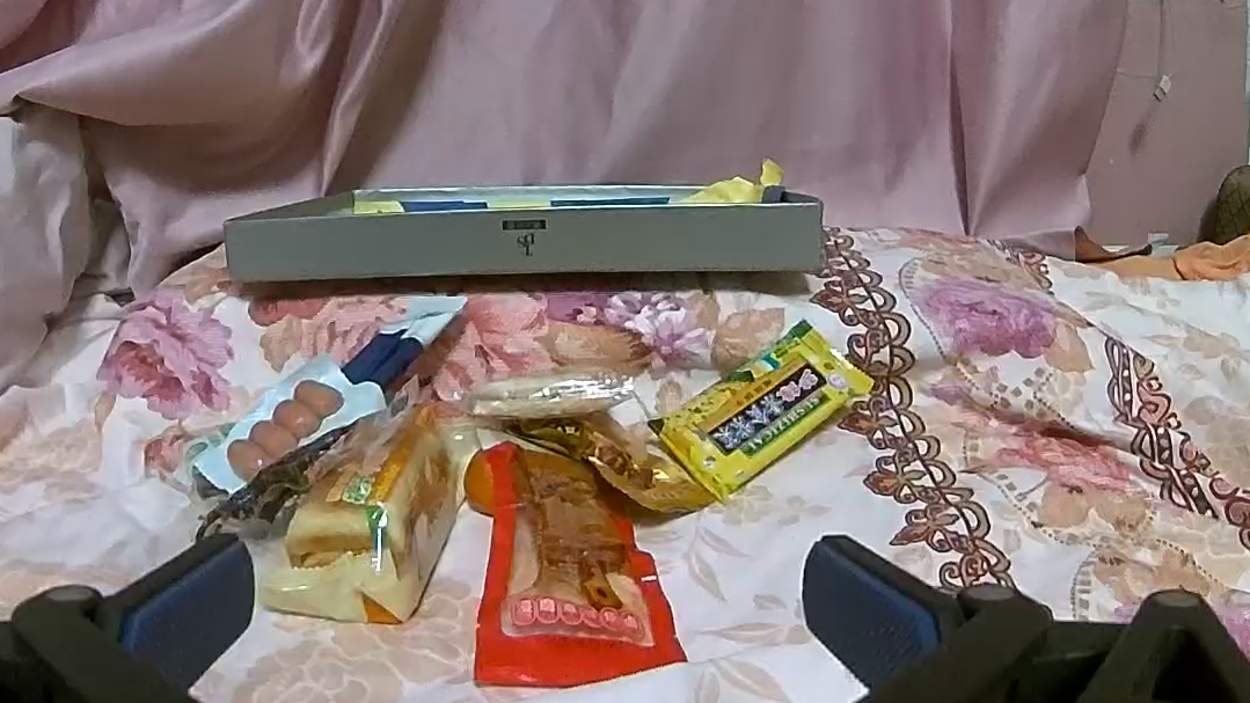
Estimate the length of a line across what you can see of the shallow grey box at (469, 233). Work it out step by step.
True size ≈ 34.4 cm
Edge pixels: (226, 238), (821, 226)
Apparent size = √((821 − 226)² + (238 − 226)²) = 595 px
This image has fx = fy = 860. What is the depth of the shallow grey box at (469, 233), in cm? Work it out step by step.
Depth = focal length × true size ÷ apparent size = 860 × 34.4 ÷ 595 = 49.7 cm
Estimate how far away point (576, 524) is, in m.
0.352
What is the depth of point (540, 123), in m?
0.766
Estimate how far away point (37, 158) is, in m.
0.513
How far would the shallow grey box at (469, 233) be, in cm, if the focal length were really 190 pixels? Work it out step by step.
Depth = focal length × true size ÷ apparent size = 190 × 34.4 ÷ 595 = 11.0 cm
